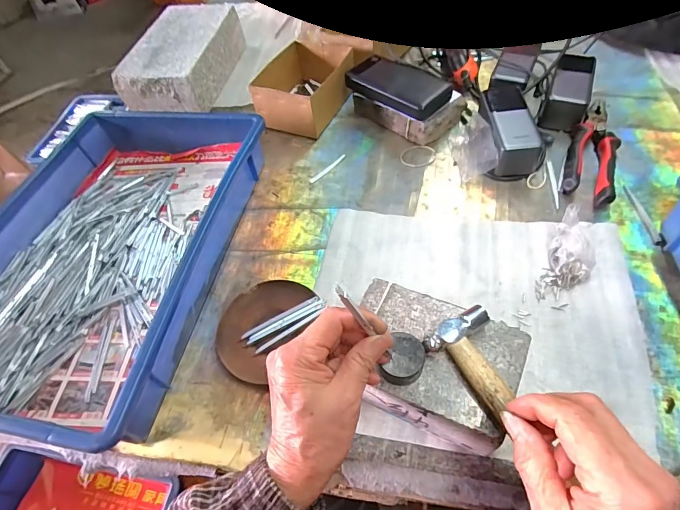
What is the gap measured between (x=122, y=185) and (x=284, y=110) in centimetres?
26.6

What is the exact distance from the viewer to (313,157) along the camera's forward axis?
0.576 meters

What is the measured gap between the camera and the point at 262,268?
46.8 centimetres

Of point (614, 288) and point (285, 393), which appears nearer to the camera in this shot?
point (285, 393)

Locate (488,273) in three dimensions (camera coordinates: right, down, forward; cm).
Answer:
(16.8, 2.1, 42.9)

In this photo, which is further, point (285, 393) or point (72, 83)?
point (72, 83)

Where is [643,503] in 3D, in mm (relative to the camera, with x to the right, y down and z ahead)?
(138, 113, 172)

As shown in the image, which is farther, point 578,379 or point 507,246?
point 507,246

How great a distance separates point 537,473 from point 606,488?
36mm

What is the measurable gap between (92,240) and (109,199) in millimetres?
77

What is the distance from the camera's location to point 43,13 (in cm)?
205.3

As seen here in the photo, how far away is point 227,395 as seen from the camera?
379 millimetres

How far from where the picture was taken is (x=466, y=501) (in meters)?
0.319

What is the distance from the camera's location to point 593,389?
13.87 inches

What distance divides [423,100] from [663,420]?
439 mm

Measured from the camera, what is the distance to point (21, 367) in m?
0.401

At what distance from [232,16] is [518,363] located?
75.4 centimetres

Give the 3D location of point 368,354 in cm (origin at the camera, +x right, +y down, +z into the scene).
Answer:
(2.0, 7.0, 26.6)

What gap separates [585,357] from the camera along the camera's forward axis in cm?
37.1

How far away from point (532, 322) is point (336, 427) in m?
0.264

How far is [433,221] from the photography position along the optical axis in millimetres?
478

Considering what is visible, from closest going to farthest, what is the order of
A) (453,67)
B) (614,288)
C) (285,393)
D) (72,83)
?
(285,393)
(614,288)
(453,67)
(72,83)

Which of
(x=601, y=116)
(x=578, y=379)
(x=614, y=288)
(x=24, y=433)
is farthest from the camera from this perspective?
(x=601, y=116)
